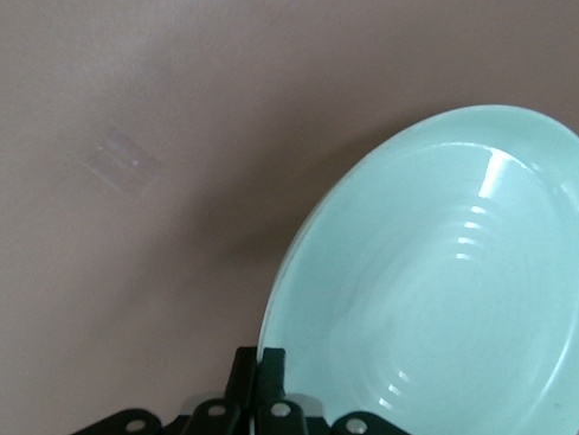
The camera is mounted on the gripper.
Need depth of the spot at 366,391 from the camera. No need to be exact.
about 19 cm
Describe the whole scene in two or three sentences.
A glossy, pale blue-green plate is gripped at its rim by black gripper fingers at the bottom of the view. Behind it is a plain brownish-grey surface with a soft shadow and a small, faint, transparent rectangular patch on the left. Bright reflections shine on the plate.
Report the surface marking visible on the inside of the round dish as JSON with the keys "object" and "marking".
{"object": "plate", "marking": "faint concentric rings"}
Of the plate at 462,293 and the spot at 470,115, which has the smaller depth?
the spot at 470,115
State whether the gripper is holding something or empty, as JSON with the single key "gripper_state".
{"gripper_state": "holding something"}
